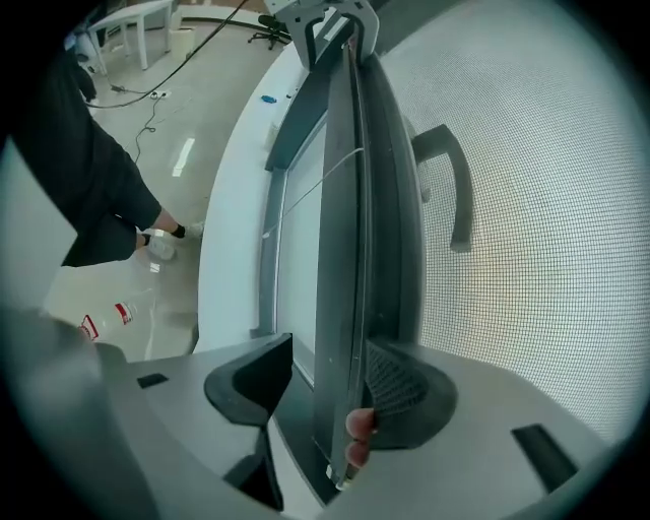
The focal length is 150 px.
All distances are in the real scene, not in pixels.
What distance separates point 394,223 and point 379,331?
0.078 meters

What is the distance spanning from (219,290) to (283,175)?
2.253 ft

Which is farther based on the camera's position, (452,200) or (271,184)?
(271,184)

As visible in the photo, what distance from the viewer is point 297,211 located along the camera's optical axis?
588 mm

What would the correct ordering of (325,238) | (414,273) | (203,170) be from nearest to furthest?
(414,273) → (325,238) → (203,170)

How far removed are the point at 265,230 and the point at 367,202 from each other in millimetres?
709

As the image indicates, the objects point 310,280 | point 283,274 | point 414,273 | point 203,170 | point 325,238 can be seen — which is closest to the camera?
point 414,273

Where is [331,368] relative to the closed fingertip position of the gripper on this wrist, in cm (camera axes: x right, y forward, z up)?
(1.0, 2.2, -4.9)

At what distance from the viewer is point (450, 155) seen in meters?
0.093

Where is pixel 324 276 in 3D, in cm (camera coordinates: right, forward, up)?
(-0.4, 14.8, -1.5)

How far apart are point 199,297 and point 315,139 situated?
86.4cm

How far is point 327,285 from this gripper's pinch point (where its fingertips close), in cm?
4.7

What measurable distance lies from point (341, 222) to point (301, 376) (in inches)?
17.99

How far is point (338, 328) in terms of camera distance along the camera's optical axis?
4.85 inches

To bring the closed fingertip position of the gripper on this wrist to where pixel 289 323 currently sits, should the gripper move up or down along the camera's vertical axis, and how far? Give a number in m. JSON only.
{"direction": "down", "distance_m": 0.191}

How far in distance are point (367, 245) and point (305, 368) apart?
470 mm

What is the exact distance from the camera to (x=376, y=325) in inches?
3.95

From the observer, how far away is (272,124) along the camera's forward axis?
2.449 feet

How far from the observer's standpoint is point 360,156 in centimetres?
11.5

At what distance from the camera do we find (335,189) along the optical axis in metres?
0.140

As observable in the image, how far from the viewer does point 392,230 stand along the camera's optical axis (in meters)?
0.106

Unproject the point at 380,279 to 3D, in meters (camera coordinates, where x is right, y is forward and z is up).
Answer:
(0.036, 0.104, -0.013)

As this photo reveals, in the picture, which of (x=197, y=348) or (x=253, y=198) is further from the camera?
(x=253, y=198)

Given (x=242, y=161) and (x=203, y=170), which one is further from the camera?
(x=203, y=170)

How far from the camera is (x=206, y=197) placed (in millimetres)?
857

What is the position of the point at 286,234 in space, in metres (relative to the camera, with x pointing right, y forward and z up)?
(-0.187, 0.663, 0.121)

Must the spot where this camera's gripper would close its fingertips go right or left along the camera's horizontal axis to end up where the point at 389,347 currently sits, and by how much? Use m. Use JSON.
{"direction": "right", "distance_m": 0.040}
